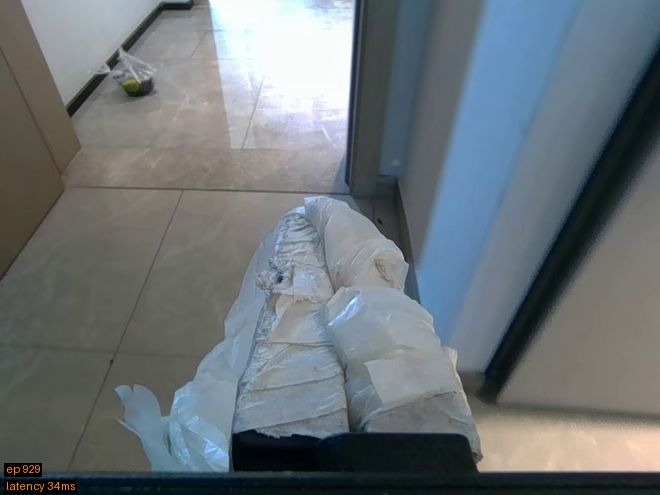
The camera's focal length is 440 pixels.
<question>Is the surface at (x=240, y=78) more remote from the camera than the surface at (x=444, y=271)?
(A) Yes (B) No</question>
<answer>(A) Yes</answer>
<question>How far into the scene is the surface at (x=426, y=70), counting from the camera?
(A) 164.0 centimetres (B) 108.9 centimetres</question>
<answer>(B) 108.9 centimetres</answer>
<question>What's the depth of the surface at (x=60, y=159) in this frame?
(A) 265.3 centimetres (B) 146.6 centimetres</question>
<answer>(B) 146.6 centimetres</answer>
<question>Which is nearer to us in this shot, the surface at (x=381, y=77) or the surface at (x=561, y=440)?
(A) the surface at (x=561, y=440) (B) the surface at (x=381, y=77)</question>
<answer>(A) the surface at (x=561, y=440)</answer>
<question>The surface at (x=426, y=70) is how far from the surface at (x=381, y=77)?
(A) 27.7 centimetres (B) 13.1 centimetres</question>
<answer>(B) 13.1 centimetres</answer>
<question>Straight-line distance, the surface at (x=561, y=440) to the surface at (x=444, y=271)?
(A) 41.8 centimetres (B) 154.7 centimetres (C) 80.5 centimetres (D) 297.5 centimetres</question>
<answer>(A) 41.8 centimetres</answer>
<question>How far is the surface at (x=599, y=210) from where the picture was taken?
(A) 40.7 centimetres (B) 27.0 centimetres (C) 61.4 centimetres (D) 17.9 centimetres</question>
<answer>(C) 61.4 centimetres</answer>
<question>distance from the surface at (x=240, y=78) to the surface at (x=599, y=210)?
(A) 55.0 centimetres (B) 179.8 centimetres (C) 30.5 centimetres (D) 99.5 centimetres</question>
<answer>(B) 179.8 centimetres</answer>
